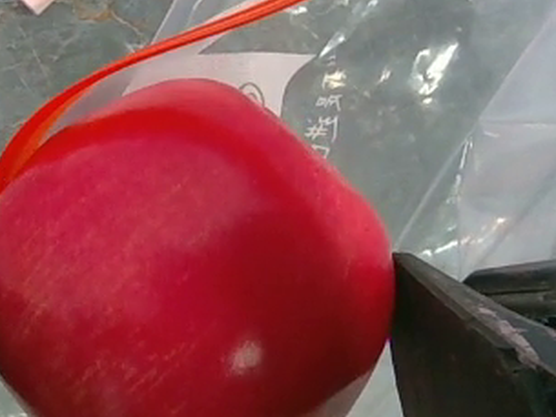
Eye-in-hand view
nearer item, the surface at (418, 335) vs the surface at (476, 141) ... surface at (418, 335)
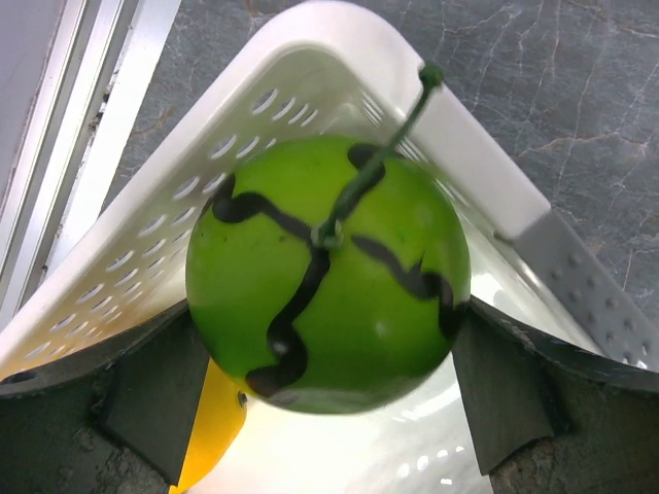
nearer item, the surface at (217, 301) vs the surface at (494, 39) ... surface at (217, 301)
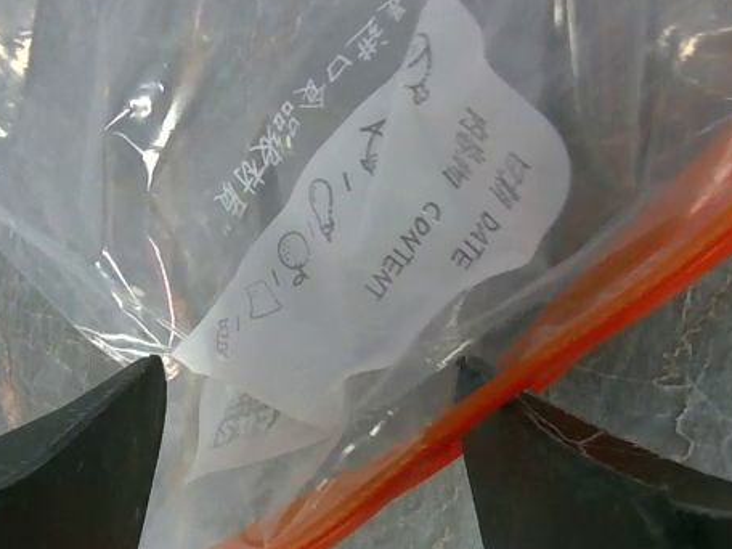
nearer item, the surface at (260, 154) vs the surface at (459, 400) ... surface at (459, 400)
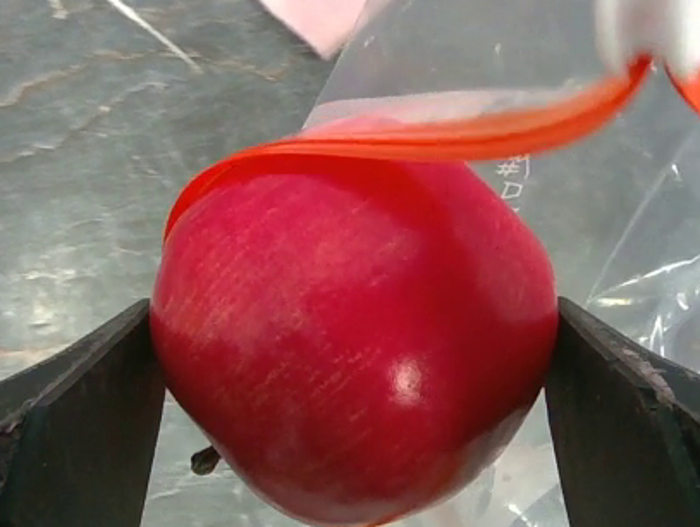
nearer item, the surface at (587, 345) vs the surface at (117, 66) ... surface at (587, 345)
